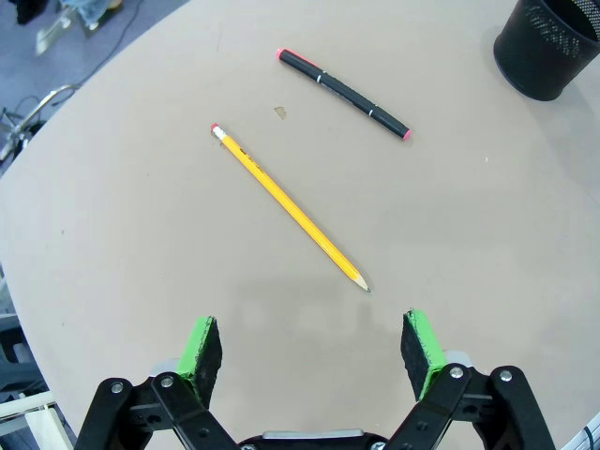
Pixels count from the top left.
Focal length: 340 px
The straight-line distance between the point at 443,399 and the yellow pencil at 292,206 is 19 cm.
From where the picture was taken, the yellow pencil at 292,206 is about 25 cm away.
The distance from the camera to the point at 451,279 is 23 cm.
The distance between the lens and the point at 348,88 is 25 cm.
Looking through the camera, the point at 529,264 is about 22 cm away.
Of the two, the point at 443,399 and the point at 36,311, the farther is the point at 36,311.
